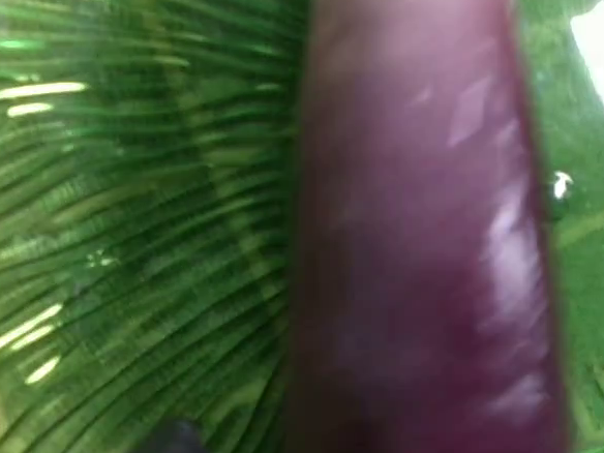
**Less than 20 centimeters between the lens and the spot at pixel (x=460, y=224)?**
yes

**From the spot at pixel (x=594, y=405), how far is the spot at pixel (x=140, y=47) in centimeters?**
11 centimeters

**Any idea how far the spot at pixel (x=139, y=72) is from the spot at pixel (x=357, y=69) in centimeters?**
3 centimeters

**If I'm looking through this camera, how far away is the spot at pixel (x=357, y=69) in centimeters?**
14 centimeters

**What's the depth of the spot at pixel (x=139, y=72) in this frame in centimeters?**
15 centimeters

